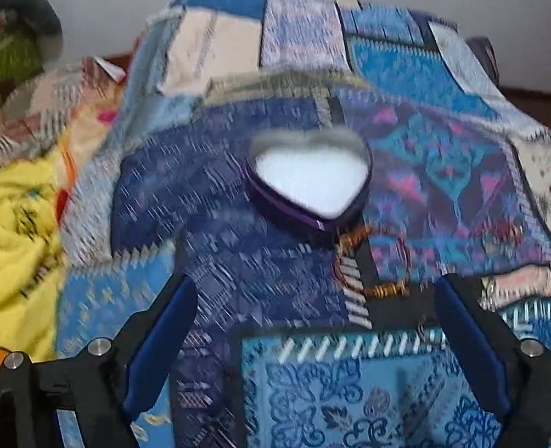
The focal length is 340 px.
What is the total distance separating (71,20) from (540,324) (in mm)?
1836

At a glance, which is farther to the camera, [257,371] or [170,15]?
[170,15]

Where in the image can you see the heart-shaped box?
[309, 179]

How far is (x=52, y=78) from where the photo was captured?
80.3 centimetres

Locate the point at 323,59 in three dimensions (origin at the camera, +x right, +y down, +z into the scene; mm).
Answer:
(85, -305, 569)

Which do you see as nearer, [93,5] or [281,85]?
[281,85]

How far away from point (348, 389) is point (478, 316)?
4.27 inches

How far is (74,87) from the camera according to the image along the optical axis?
0.79 metres

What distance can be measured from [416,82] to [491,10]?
130.3cm

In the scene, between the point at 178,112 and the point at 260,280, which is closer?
the point at 260,280

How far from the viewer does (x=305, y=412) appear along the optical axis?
158 millimetres

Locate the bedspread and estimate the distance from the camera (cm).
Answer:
(330, 410), 15.8 cm

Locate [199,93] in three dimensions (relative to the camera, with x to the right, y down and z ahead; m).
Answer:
(-0.112, -0.183, 0.448)

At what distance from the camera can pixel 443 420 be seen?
149 mm

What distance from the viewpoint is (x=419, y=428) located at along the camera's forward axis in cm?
14.8

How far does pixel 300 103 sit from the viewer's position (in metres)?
0.33

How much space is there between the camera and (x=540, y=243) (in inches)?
9.59

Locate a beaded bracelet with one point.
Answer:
(372, 259)

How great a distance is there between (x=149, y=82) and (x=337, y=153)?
0.37m

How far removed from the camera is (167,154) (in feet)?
0.96
